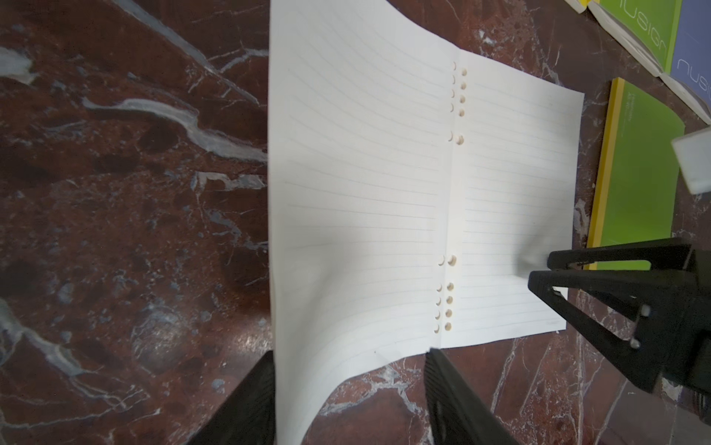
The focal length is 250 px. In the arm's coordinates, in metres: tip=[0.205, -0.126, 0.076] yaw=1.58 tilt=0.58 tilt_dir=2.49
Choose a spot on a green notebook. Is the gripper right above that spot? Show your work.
Green notebook: pixel (638, 172)
Where the gripper would land: (314, 305)
Gap right in the image ≈ 0.355 m
Gap up in the image ≈ 0.097 m
Image right, in the arm's axes = (cos(yaw), sin(yaw)) = (cos(1.58), sin(1.58)) = (-0.009, 1.000)
Image up, in the arm's axes = (-sin(yaw), cos(yaw)) = (-1.000, -0.009)
Move = gap right · image right + gap up · image up = 0.355 · (-0.009, 1.000) + 0.097 · (-1.000, -0.009) = (-0.100, 0.354) m
Target = tip + move = (0.205, -0.126) + (-0.100, 0.354) = (0.105, 0.228) m
Length of the move = √((-0.100)² + 0.354²) = 0.368 m
Lined up (within 0.02 m)? 0.368 ≥ 0.02, so no
